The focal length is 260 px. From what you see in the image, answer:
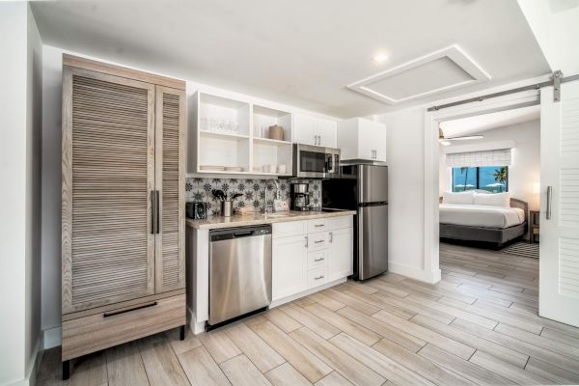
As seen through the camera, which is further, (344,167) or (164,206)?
(344,167)

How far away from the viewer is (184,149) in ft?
7.12

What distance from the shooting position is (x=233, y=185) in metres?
3.07

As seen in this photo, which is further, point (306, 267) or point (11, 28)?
point (306, 267)

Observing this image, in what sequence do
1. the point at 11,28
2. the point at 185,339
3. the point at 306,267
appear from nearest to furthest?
1. the point at 11,28
2. the point at 185,339
3. the point at 306,267

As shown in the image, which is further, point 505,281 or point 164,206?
point 505,281

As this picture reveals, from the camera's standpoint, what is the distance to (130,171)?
1.94 m

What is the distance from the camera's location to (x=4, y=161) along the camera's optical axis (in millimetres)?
1511

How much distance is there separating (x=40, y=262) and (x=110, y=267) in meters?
0.68

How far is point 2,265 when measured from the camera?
4.94 feet

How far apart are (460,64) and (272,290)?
2.80 meters

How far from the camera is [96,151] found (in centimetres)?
183

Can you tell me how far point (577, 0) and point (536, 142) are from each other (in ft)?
17.8

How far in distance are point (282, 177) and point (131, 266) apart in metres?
1.96

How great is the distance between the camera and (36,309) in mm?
1924

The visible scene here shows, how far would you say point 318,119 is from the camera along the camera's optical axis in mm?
3553

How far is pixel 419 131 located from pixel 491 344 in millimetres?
2576

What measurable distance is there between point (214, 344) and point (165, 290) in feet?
1.93

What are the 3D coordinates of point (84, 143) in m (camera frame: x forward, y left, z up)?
(1.79, 1.41, 0.34)

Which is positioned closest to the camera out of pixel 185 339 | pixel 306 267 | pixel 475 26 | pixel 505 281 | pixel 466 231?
pixel 475 26

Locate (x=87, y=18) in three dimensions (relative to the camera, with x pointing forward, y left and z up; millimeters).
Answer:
(1779, 1379, 1188)

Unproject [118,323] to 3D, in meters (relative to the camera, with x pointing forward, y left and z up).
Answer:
(1.89, 1.24, -0.95)

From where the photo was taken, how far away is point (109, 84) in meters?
1.86
